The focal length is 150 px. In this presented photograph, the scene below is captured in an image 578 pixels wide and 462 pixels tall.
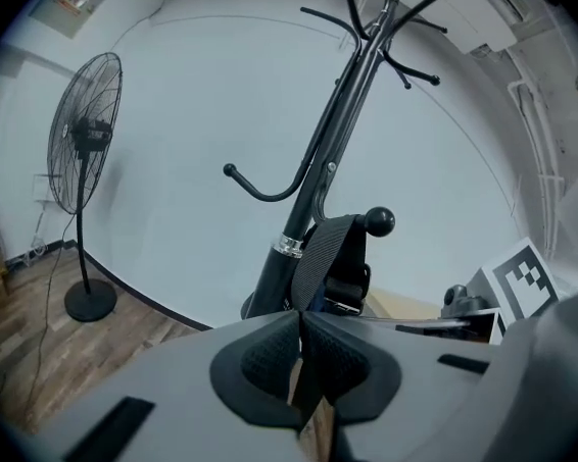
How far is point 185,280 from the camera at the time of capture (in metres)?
0.865

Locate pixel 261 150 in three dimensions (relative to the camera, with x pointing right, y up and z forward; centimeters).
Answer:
(-13.9, 40.3, 72.7)

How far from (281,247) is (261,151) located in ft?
2.201

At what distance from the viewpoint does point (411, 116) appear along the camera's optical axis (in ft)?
2.268

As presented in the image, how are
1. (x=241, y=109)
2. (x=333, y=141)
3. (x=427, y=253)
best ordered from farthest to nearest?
1. (x=427, y=253)
2. (x=241, y=109)
3. (x=333, y=141)

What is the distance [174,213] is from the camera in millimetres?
777

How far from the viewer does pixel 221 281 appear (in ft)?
2.870

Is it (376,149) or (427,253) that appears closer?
(376,149)

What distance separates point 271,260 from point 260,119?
0.774m

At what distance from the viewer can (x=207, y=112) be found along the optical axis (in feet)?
2.200

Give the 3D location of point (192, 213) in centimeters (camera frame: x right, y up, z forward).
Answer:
(-52.8, 9.7, 78.3)

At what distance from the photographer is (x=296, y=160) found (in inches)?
29.27

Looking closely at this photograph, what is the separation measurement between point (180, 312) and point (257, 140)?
1.225m

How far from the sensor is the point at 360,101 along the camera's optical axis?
0.181m

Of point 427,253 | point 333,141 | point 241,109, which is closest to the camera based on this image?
point 333,141

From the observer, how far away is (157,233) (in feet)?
2.611

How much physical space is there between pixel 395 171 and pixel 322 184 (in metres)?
0.871

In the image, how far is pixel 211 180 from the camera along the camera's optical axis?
74.9 cm

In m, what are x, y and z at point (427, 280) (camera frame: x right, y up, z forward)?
(1.129, -0.407, 0.954)

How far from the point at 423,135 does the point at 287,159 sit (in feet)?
3.045

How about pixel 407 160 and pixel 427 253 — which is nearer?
pixel 407 160

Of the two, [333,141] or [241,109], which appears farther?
[241,109]

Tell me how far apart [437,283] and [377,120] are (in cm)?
138.4
